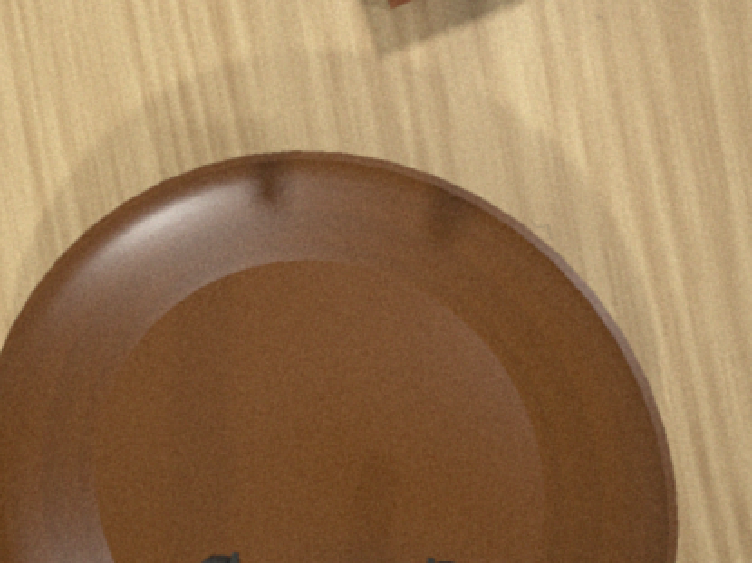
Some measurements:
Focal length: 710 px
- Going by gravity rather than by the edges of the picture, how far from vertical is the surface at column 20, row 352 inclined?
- 49°
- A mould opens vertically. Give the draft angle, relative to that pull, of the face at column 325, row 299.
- 90°
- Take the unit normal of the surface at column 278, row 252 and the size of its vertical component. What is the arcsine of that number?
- 68°
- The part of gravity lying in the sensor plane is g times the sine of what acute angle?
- 6°
